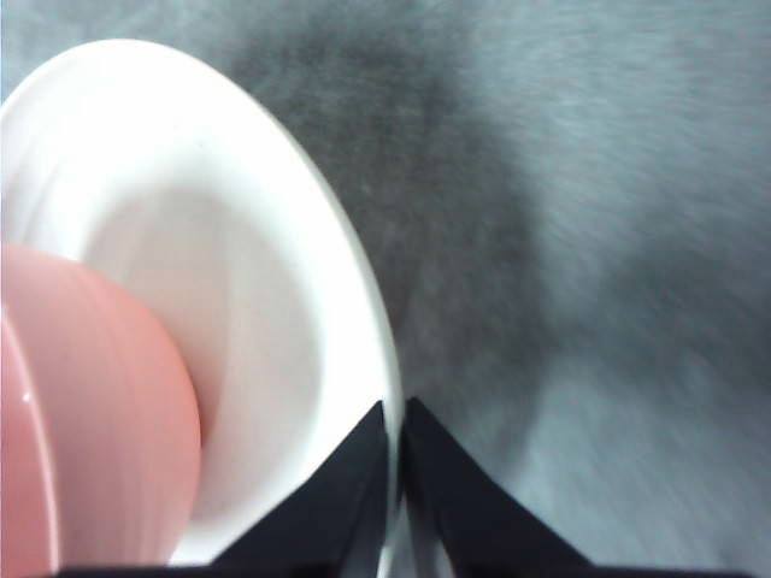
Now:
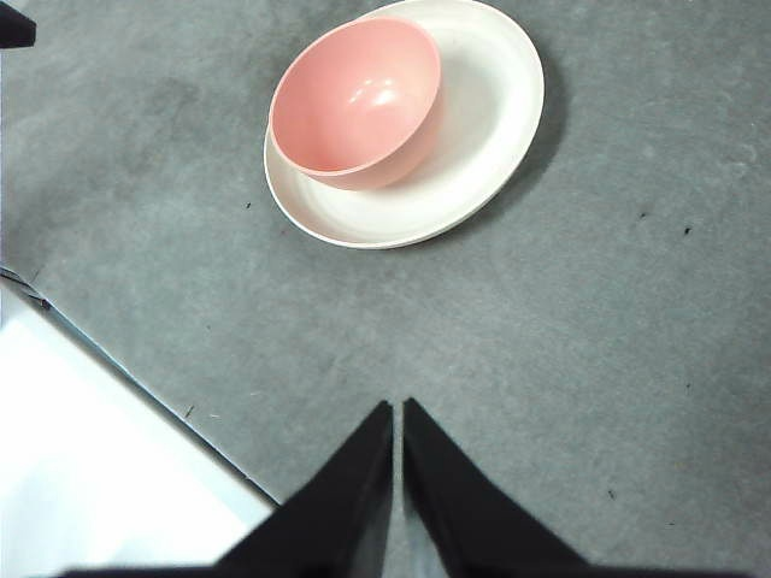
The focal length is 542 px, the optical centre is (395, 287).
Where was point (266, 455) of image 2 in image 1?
out of view
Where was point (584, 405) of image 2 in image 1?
out of view
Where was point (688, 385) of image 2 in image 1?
out of view
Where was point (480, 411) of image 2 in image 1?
out of view
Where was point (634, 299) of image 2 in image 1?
out of view
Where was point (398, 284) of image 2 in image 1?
out of view
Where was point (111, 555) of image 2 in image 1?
out of view
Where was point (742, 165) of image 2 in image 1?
out of view
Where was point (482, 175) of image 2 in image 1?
hidden
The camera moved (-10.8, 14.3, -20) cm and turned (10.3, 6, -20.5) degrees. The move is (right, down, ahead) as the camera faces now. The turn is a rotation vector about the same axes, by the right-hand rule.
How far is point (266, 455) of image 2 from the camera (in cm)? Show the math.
Same point in image 1: out of view, so can't triangulate
Estimated depth ≈ 33.6 cm
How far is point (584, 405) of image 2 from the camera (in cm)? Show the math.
Same point in image 1: out of view, so can't triangulate
Estimated depth ≈ 28.5 cm
